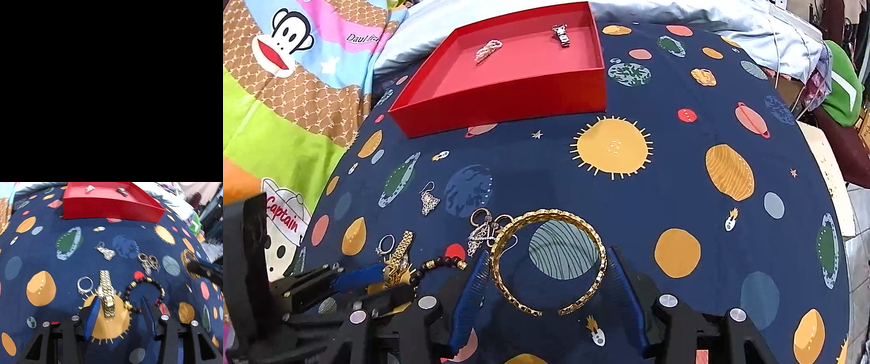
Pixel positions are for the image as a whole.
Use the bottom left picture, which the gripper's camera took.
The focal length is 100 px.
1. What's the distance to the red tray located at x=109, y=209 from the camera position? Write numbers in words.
eighteen centimetres
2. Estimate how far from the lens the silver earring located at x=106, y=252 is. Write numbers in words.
sixteen centimetres
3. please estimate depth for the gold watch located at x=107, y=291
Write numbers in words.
thirteen centimetres
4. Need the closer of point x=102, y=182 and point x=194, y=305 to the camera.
point x=194, y=305
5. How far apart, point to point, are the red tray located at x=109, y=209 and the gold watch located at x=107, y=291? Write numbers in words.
sixteen centimetres
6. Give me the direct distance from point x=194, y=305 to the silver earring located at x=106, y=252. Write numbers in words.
twenty centimetres
